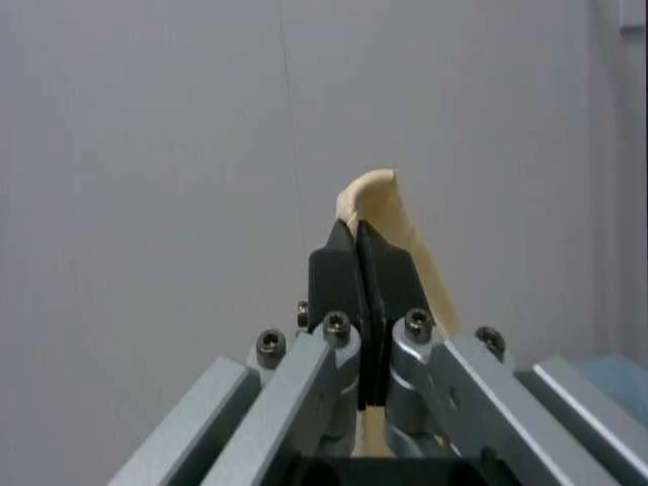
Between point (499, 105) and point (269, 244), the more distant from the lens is point (499, 105).
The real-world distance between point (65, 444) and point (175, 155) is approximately 36.6 centimetres.
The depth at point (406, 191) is 61.9 centimetres.
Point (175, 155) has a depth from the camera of 50.1 centimetres.
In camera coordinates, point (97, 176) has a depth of 47.8 centimetres.
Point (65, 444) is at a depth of 48.9 centimetres.
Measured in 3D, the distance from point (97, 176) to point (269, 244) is 26.4 centimetres.
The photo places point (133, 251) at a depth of 49.6 centimetres.
